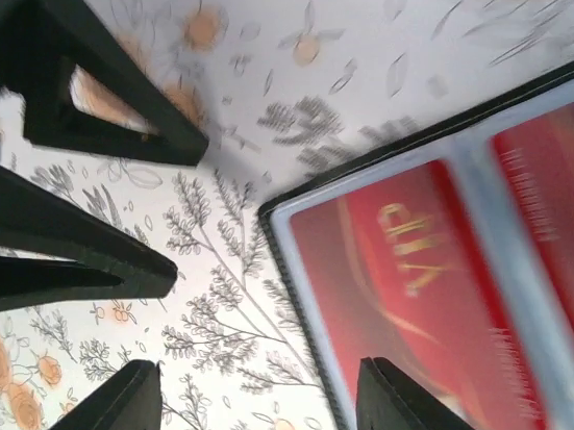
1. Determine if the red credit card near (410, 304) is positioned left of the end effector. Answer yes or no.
No
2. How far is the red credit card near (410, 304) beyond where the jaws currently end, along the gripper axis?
4.4 cm
